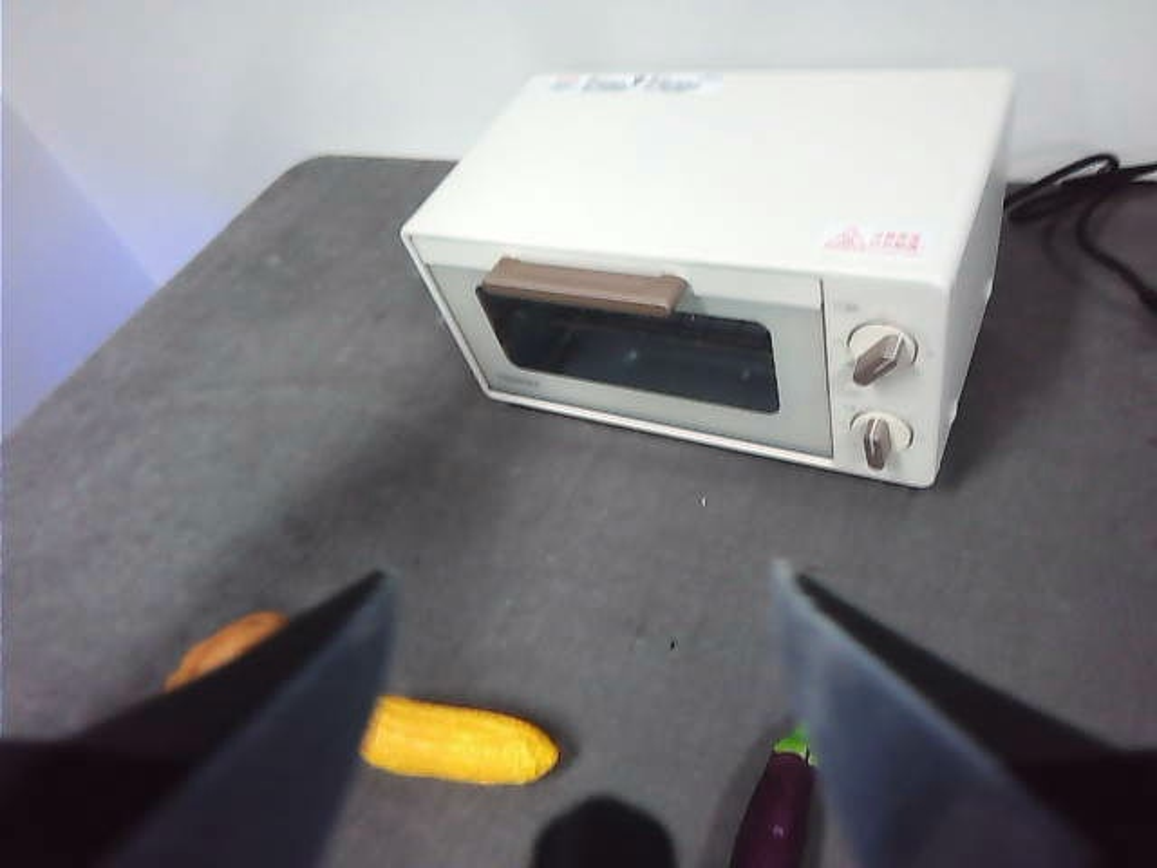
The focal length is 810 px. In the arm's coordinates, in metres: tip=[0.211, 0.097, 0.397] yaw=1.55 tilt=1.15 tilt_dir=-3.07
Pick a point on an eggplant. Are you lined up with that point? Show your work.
Eggplant: at (781, 807)
Where the gripper would land if lowered vertically: below the picture
Gap right in the picture: about 0.034 m
Gap up in the picture: about 0.095 m
Picture right, in the arm's axes = (cos(yaw), sin(yaw)) = (cos(1.55), sin(1.55)) = (0.021, 1.000)
Picture up, in the arm's axes = (-sin(yaw), cos(yaw)) = (-1.000, 0.021)
Move = gap right * picture right + gap up * picture up = 0.034 * (0.021, 1.000) + 0.095 * (-1.000, 0.021) = (-0.094, 0.036) m
New position = tip + move = (0.211, 0.097) + (-0.094, 0.036) = (0.117, 0.133) m
Distance to move = sqrt((-0.094)^2 + 0.036^2) = 0.101 m
Lined up (within 0.02 m)? 0.101 >= 0.02, so no
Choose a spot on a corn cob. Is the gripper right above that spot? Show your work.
Corn cob: at (456, 742)
Where the gripper would land if lowered vertically: below the picture
Gap right in the picture: about -0.150 m
Gap up in the picture: about 0.142 m
Picture right, in the arm's axes = (cos(yaw), sin(yaw)) = (cos(1.55), sin(1.55)) = (0.021, 1.000)
Picture up, in the arm's axes = (-sin(yaw), cos(yaw)) = (-1.000, 0.021)
Move = gap right * picture right + gap up * picture up = -0.150 * (0.021, 1.000) + 0.142 * (-1.000, 0.021) = (-0.145, -0.147) m
New position = tip + move = (0.211, 0.097) + (-0.145, -0.147) = (0.066, -0.050) m
Distance to move = sqrt((-0.145)^2 + (-0.147)^2) = 0.206 m
Lined up (within 0.02 m)? 0.206 >= 0.02, so no
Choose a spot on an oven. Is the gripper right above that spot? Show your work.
Oven: at (724, 272)
Where the gripper would land if lowered vertically: below the picture
Gap right in the picture: about 0.041 m
Gap up in the picture: about 0.321 m
Picture right, in the arm's axes = (cos(yaw), sin(yaw)) = (cos(1.55), sin(1.55)) = (0.021, 1.000)
Picture up, in the arm's axes = (-sin(yaw), cos(yaw)) = (-1.000, 0.021)
Move = gap right * picture right + gap up * picture up = 0.041 * (0.021, 1.000) + 0.321 * (-1.000, 0.021) = (-0.320, 0.048) m
New position = tip + move = (0.211, 0.097) + (-0.320, 0.048) = (-0.109, 0.145) m
Distance to move = sqrt((-0.320)^2 + 0.048^2) = 0.324 m
Lined up (within 0.02 m)? 0.324 >= 0.02, so no
